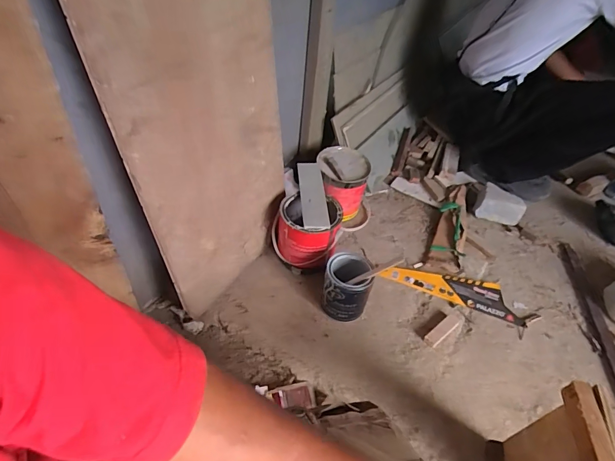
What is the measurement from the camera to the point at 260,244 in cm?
98.6

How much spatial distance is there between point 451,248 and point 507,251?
0.604 ft

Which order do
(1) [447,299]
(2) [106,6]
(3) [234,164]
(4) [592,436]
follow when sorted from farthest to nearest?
(1) [447,299] → (3) [234,164] → (2) [106,6] → (4) [592,436]

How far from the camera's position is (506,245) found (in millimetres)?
1125

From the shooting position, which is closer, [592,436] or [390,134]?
[592,436]

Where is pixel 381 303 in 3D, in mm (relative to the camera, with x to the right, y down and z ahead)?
(182, 180, 947)

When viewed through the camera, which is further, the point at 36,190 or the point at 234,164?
the point at 234,164

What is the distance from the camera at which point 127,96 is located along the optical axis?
1.738ft

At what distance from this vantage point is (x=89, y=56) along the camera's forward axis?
470mm

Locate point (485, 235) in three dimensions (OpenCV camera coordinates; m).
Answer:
(0.531, 0.015, 1.140)

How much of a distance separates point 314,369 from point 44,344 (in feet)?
2.192

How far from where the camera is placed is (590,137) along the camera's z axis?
1083 mm

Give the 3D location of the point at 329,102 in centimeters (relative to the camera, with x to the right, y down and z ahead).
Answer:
(6.6, -38.3, 114.9)

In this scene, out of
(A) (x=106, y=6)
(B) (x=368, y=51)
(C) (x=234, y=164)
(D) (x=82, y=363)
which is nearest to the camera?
(D) (x=82, y=363)

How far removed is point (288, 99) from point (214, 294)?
0.525 meters

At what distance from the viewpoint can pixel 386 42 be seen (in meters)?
1.341

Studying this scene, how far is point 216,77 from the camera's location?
66.2cm

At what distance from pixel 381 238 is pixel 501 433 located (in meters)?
0.536

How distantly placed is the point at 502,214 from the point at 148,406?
1.161 m

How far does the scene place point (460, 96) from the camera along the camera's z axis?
4.124 ft

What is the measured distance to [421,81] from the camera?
1.490m

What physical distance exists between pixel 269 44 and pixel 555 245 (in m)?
0.986

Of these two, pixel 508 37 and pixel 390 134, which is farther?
pixel 390 134
